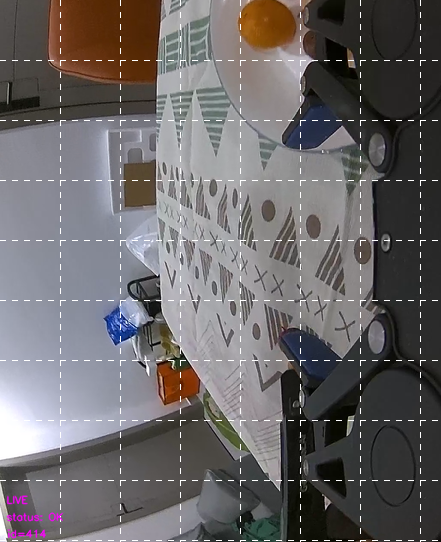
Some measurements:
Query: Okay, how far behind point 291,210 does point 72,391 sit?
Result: Roughly 76.1in farther from the camera.
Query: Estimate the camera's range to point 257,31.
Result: Close to 6.8in.
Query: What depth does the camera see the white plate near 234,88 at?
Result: That's 8.4in.
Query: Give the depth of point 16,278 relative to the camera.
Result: About 61.6in from the camera.
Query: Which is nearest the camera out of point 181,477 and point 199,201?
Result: Going with point 199,201.
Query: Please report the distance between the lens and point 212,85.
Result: Around 11.3in.
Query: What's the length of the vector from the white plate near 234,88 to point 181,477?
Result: Around 109.8in.
